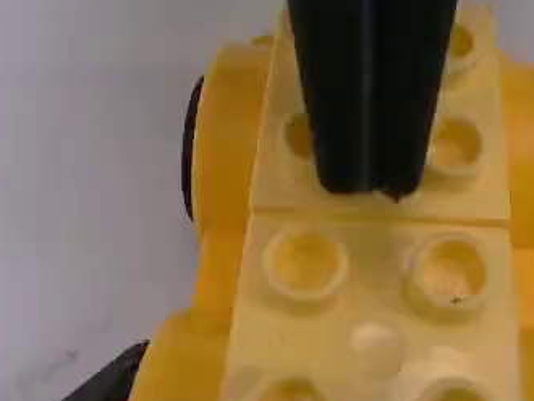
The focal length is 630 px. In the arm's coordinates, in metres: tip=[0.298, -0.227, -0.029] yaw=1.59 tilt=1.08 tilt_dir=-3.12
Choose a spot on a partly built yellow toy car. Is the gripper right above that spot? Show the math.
Partly built yellow toy car: pixel (371, 317)
Going straight down, the gripper lands at: (363, 374)
Offset right in the picture ≈ 0.001 m
Offset up in the picture ≈ -0.002 m
Picture right, in the arm's axes = (cos(yaw), sin(yaw)) = (cos(1.59), sin(1.59)) = (-0.019, 1.000)
Picture up, in the arm's axes = (-sin(yaw), cos(yaw)) = (-1.000, -0.019)
Move = offset right × picture right + offset up × picture up = 0.001 × (-0.019, 1.000) + (-0.002) × (-1.000, -0.019) = (0.002, 0.001) m
Target = tip + move = (0.298, -0.227) + (0.002, 0.001) = (0.300, -0.226) m
Length of the move = √(0.002² + 0.001²) = 0.002 m
Lined up (within 0.02 m)? 0.002 < 0.02, so yes
